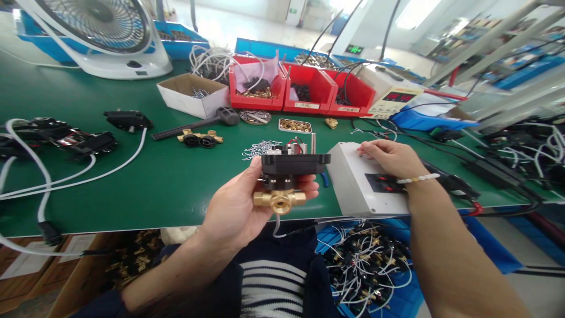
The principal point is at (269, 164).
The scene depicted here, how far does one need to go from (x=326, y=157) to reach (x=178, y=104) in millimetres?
439

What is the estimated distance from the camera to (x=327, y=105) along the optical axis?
46.3 centimetres

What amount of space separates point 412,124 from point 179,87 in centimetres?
80.6

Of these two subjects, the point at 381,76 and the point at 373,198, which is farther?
the point at 381,76

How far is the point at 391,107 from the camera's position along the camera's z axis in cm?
49.7

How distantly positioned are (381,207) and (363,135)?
0.37 m

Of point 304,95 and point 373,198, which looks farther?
point 304,95

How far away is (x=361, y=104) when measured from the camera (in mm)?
498

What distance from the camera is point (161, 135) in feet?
1.03

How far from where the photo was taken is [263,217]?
0.490 ft

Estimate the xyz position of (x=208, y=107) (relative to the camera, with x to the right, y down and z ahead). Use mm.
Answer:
(-161, -199, 368)

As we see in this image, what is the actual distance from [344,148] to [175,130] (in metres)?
0.39

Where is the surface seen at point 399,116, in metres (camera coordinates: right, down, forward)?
(0.498, -0.244, 0.532)

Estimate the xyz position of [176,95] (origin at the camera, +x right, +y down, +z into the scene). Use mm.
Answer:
(-231, -227, 347)

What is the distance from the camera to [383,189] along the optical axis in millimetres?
242

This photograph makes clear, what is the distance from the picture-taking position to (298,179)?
5.33 inches

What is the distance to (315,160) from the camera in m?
0.11

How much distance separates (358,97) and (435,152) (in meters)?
0.38

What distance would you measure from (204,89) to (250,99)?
158 millimetres

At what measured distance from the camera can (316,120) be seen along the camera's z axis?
495 mm
